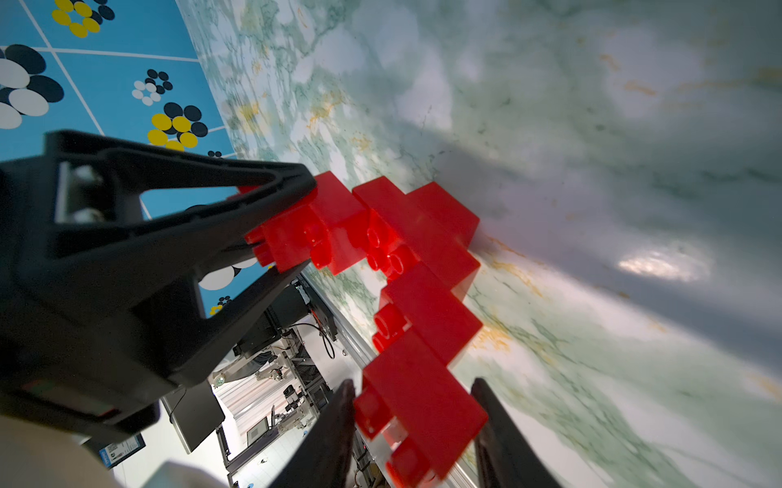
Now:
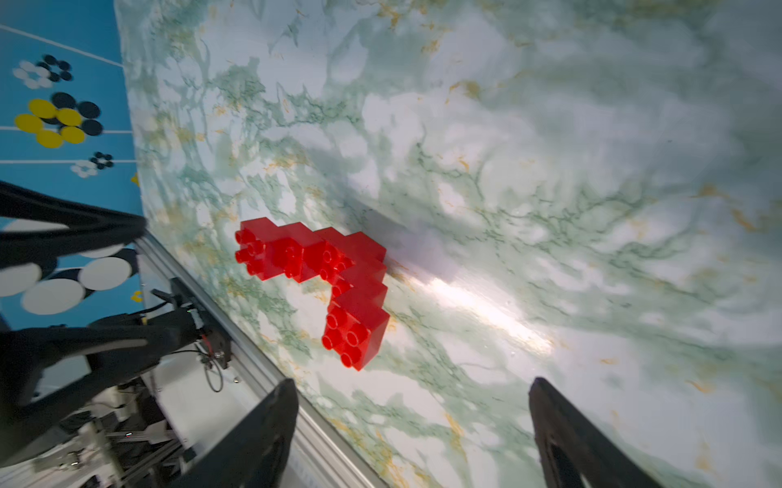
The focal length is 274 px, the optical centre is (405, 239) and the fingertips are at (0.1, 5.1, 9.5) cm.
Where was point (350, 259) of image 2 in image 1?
[410, 249]
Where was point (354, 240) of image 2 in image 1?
[419, 204]
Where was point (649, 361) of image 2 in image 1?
out of view
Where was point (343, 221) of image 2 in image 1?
[404, 180]
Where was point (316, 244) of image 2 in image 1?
[356, 215]
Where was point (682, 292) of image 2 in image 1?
out of view
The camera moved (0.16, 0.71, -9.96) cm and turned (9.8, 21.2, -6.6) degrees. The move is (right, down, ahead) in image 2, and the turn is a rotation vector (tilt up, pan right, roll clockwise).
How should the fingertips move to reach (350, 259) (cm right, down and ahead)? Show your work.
In image 1: (410, 249)
Lens distortion: small
With the camera's turn undone = (410, 249) rotated by (-9.8, -21.2, 6.6) degrees = (299, 294)
Parallax in x = 299 − 350 = -51 px
Pixels from centre = 299 − 405 = -106 px
Depth = (focal length × move right − pixels from centre × move ahead) / parallax = (274 × 0.16 − (-106) × (-9.96)) / (-51) = (43.84 − 1055.76) / (-51) = -1011.92 / (-51) = 19.8 cm
Right of the camera = (x − centre x) × depth / focal length = (350 − 405) × 19.8 / 274 = -4.0 cm
Down from the camera = (y − centre y) × depth / focal length = (259 − 239) × 19.8 / 274 = 1.4 cm
Offset = (right, down, depth) − fingertips = (-4.0, 1.4, 19.8) − (0.1, 5.1, 9.5) = (-4.1, -3.7, 10.3) cm
Is that point where the fingertips would close? no
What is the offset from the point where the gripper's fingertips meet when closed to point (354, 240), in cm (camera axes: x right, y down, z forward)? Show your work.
In image 1: (419, 204)
Lens distortion: small
With the camera's turn undone = (419, 204) rotated by (-9.8, -21.2, 6.6) degrees = (316, 247)
Parallax in x = 316 − 354 = -38 px
Pixels from centre = 316 − 405 = -89 px
Depth = (focal length × move right − pixels from centre × move ahead) / parallax = (274 × 0.16 − (-89) × (-9.96)) / (-38) = (43.84 − 886.44) / (-38) = -842.6 / (-38) = 22.2 cm
Right of the camera = (x − centre x) × depth / focal length = (354 − 405) × 22.2 / 274 = -4.1 cm
Down from the camera = (y − centre y) × depth / focal length = (240 − 239) × 22.2 / 274 = 0.1 cm
Offset = (right, down, depth) − fingertips = (-4.1, 0.1, 22.2) − (0.1, 5.1, 9.5) = (-4.2, -5.0, 12.7) cm
Is that point where the fingertips would close? no
